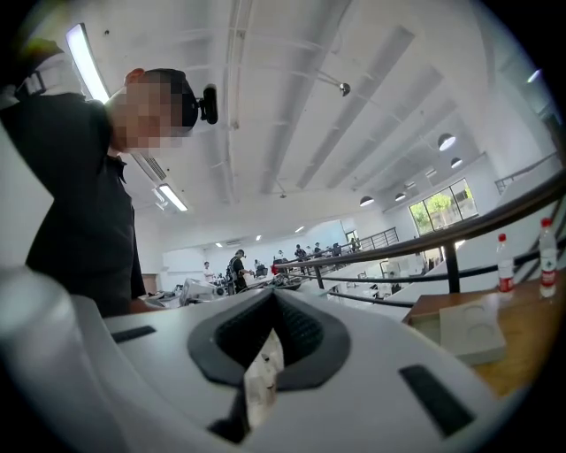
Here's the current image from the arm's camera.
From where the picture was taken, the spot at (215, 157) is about 268.9cm away.
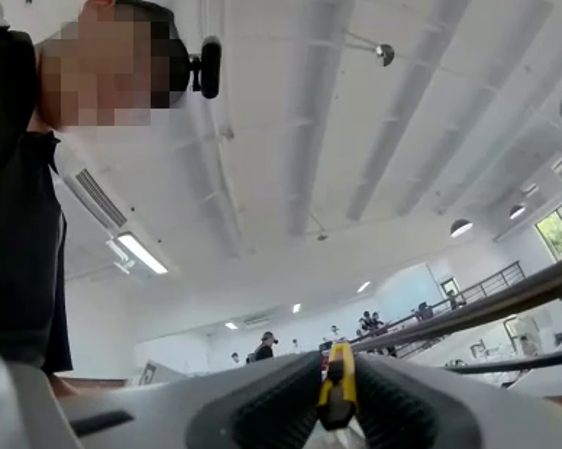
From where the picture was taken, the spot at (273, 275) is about 463.9cm away.
